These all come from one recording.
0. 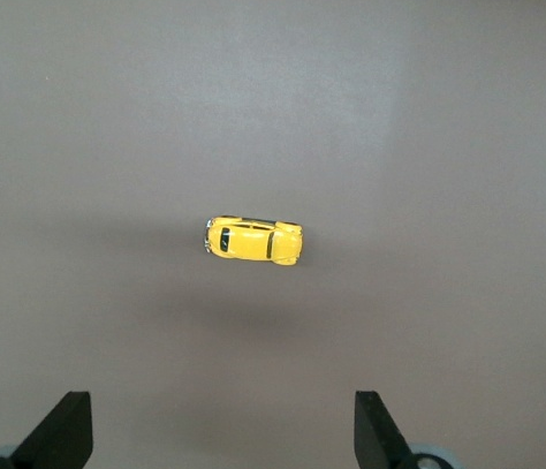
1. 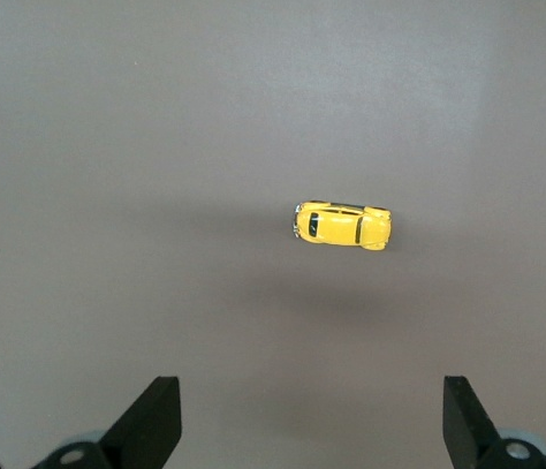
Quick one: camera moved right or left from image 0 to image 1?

left

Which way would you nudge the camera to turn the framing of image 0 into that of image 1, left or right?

left

